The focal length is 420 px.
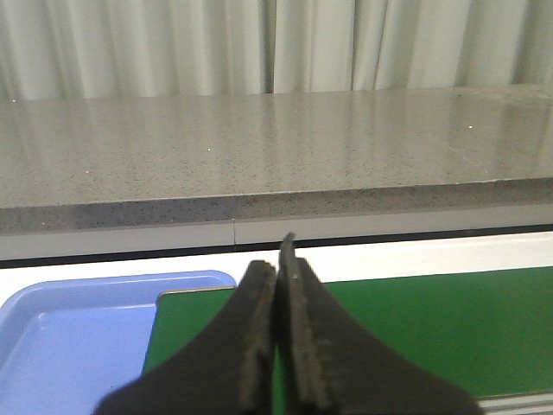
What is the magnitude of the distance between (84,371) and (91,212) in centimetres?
21.5

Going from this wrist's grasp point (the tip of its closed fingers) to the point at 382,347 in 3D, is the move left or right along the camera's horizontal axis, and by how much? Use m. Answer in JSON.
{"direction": "right", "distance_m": 0.018}

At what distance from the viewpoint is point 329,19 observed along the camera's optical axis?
3.491ft

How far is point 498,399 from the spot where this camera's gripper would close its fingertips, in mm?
292

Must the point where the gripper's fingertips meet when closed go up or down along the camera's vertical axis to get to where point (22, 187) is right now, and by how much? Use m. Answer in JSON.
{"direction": "up", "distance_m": 0.037}

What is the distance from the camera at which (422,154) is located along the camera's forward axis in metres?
0.70

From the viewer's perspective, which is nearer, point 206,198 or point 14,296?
point 14,296

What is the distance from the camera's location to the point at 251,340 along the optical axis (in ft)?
0.24

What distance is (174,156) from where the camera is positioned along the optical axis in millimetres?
715

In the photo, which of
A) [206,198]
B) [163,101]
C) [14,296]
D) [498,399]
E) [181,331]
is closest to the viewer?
[498,399]

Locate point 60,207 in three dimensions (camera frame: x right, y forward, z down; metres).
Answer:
(-0.284, 0.563, 0.023)

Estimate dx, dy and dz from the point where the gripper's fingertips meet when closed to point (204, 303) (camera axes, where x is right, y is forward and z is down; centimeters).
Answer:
(-7.0, 29.7, 7.7)

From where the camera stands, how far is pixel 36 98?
1.08m

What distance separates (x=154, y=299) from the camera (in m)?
0.52

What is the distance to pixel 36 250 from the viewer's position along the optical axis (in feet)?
1.94

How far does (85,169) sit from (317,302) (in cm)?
65.5

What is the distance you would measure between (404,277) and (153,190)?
35.2 cm

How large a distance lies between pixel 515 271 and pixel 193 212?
39.7cm

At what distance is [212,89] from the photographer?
1.10 m

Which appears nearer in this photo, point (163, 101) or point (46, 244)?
point (46, 244)

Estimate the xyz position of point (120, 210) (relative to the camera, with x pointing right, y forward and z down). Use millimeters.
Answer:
(-210, 574, 27)

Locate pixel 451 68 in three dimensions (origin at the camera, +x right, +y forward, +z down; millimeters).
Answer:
(475, 1170, -331)

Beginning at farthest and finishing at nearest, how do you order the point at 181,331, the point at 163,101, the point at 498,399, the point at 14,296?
the point at 163,101, the point at 14,296, the point at 181,331, the point at 498,399

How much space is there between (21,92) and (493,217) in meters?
1.08

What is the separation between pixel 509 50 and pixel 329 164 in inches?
32.50

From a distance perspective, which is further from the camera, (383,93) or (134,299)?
(383,93)

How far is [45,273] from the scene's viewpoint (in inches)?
22.71
